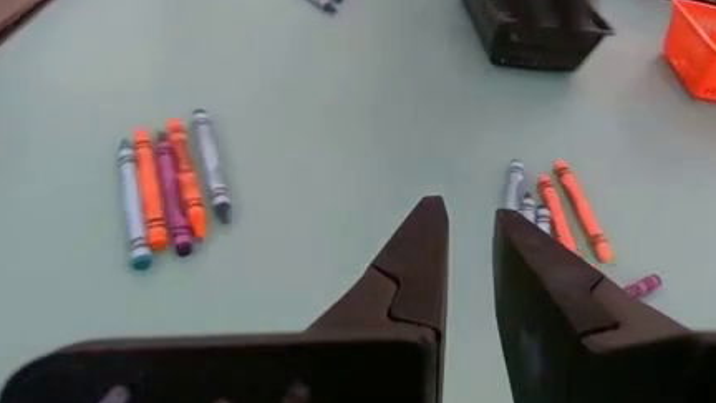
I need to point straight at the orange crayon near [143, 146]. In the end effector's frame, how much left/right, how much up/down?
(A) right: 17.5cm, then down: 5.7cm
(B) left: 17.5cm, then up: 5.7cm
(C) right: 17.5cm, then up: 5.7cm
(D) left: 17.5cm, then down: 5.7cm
D
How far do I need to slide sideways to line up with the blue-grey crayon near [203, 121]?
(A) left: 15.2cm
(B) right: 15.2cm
A
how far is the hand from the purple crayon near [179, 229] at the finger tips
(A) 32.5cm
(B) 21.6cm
B
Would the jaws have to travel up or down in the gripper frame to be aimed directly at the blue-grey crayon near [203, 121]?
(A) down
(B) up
A
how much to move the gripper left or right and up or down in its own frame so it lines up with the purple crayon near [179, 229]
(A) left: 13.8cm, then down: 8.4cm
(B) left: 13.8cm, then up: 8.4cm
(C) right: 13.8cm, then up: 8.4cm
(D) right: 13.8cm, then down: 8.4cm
A
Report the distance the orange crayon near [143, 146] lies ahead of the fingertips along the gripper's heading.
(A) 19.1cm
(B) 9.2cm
A
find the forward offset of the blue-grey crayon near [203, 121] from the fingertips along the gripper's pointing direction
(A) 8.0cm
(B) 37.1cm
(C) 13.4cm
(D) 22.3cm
D
